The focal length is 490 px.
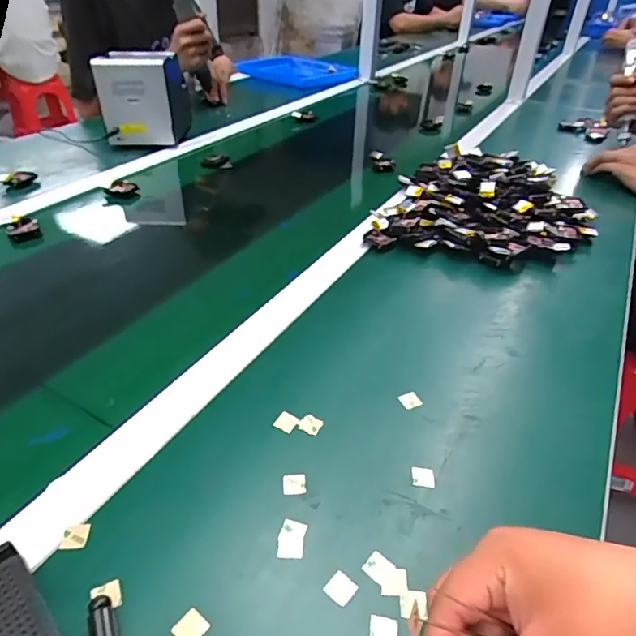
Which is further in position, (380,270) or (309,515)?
(380,270)

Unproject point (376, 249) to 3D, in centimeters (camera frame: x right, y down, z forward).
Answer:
(7.4, -8.7, 61.9)

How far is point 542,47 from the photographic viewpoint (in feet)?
7.039

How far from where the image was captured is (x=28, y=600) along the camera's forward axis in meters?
0.268

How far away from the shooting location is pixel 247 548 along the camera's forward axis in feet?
1.017

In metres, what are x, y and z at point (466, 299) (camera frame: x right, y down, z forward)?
(0.167, -0.020, 0.548)

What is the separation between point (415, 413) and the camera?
40.9 centimetres

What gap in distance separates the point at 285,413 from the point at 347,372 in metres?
0.076

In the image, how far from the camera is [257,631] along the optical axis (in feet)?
0.895

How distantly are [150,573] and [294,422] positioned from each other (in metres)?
0.145

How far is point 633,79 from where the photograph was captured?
89.7 centimetres

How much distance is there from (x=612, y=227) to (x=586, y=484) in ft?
1.711

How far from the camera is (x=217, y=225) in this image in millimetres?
1441

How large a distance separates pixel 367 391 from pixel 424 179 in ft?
1.475

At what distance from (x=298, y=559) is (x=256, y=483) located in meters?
0.062

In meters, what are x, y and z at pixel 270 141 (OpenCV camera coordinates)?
(-0.107, -0.397, 1.101)

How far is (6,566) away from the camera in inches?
11.02

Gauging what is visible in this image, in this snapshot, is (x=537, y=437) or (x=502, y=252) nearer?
(x=537, y=437)

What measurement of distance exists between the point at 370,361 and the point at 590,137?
0.912 metres

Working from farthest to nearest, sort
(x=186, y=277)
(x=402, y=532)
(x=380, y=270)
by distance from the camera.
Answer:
(x=186, y=277)
(x=380, y=270)
(x=402, y=532)

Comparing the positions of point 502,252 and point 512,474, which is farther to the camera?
point 502,252

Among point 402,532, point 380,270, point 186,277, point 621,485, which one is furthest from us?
point 186,277

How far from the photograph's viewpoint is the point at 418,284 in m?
0.569
